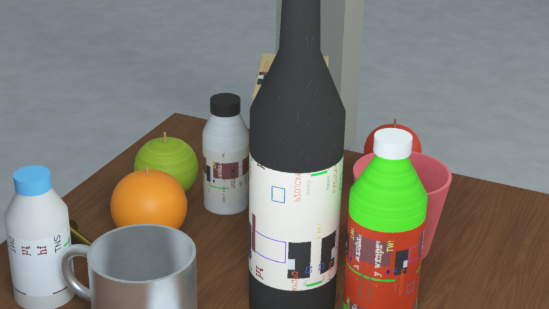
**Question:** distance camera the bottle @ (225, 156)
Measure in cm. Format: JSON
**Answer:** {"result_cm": 95.0}

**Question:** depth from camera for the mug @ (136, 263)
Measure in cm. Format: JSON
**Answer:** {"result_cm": 83.0}

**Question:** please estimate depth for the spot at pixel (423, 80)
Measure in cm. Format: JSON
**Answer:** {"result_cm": 294.4}

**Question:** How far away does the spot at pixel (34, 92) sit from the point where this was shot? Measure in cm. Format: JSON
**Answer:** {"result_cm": 281.2}

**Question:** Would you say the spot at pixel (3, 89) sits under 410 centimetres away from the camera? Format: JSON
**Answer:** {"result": true}

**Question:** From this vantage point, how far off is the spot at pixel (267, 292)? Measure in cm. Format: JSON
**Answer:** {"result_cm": 80.6}

